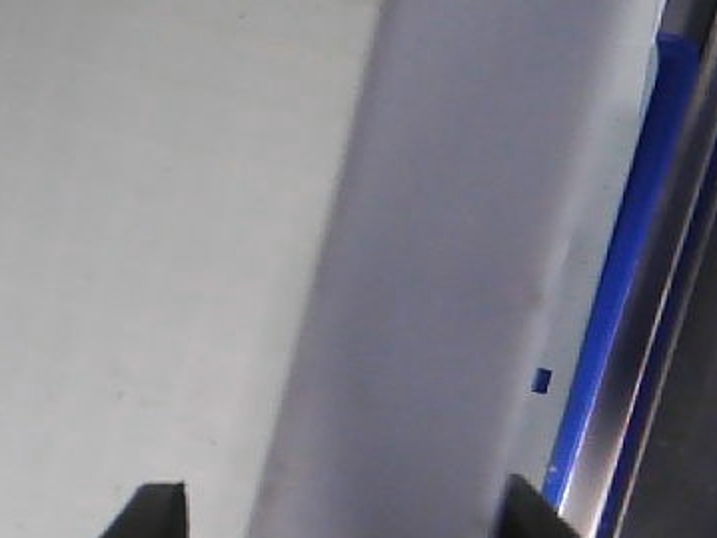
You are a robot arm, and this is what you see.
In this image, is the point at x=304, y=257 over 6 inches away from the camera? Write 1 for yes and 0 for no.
1
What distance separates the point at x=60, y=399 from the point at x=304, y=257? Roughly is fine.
4 inches
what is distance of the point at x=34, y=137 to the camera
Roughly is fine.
12 inches
